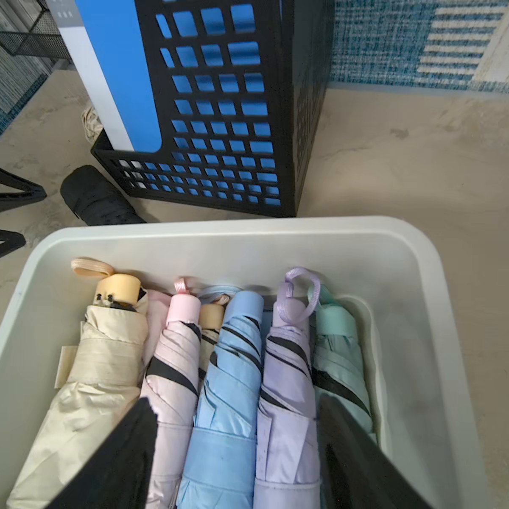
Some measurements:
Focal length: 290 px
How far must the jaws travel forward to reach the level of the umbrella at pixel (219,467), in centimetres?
4.4 centimetres.

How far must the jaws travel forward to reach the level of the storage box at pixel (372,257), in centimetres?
11.1 centimetres.

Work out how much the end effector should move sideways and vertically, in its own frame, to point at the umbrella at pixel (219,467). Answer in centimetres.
Left 1.2 centimetres, down 10.9 centimetres.

